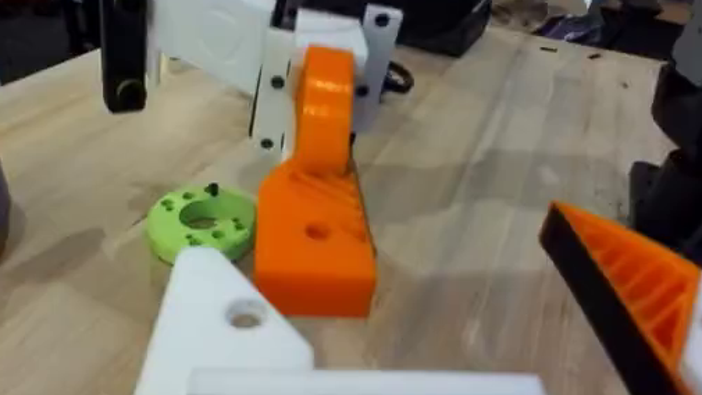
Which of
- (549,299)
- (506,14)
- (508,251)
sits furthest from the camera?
(506,14)

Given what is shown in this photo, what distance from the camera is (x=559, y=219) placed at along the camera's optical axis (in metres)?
0.184

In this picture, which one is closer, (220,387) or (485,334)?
(220,387)

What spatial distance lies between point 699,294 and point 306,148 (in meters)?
0.131

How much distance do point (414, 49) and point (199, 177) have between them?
464mm

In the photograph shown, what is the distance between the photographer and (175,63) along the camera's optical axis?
26.90 inches

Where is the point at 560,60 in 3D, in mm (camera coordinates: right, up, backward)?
(327, 215, -821)

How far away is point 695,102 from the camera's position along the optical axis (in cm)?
38.0

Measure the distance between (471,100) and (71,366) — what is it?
54.5 centimetres

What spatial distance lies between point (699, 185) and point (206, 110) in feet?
1.572

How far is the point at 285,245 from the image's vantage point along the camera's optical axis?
0.525 ft

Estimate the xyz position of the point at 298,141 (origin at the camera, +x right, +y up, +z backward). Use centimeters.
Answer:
(-2.0, 2.2, -19.3)

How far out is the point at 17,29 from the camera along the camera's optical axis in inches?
116.73

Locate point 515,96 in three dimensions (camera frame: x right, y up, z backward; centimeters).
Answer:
(21.8, 13.5, -69.6)

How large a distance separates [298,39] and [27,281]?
28.6cm

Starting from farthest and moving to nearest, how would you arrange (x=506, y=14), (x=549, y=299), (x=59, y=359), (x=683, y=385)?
(x=506, y=14) → (x=549, y=299) → (x=59, y=359) → (x=683, y=385)

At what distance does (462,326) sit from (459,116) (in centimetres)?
33.3

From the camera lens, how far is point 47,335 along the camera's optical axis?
1.050ft

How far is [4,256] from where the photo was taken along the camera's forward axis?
37.1 cm

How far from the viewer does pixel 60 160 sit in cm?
47.7

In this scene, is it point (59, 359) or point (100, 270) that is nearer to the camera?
point (59, 359)

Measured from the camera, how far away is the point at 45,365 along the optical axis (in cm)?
30.4

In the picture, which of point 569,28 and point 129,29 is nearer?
point 129,29
